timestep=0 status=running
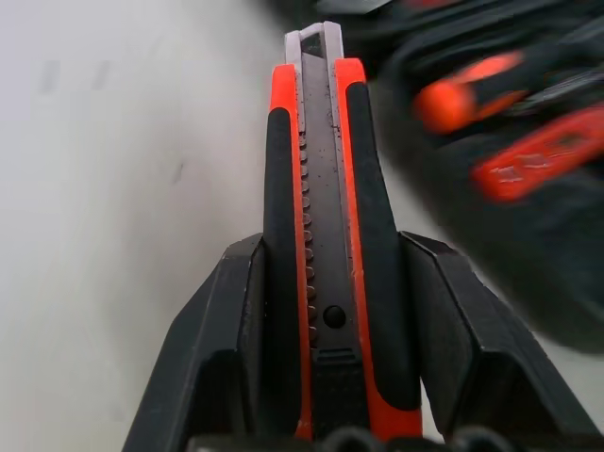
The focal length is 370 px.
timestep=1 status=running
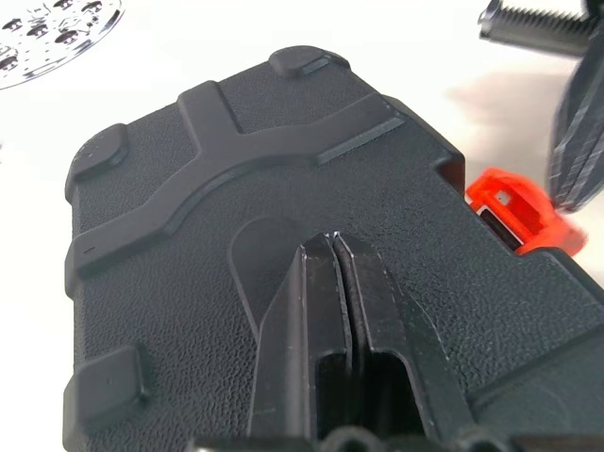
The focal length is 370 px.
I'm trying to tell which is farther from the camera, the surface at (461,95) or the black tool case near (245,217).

The surface at (461,95)

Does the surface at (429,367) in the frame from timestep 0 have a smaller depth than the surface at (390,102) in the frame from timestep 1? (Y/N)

Y

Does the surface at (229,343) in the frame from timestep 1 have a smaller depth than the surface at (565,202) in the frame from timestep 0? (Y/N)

Y

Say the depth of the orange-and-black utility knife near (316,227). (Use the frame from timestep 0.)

3.9 inches

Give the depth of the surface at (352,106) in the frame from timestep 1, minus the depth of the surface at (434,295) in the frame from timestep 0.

2.5 inches

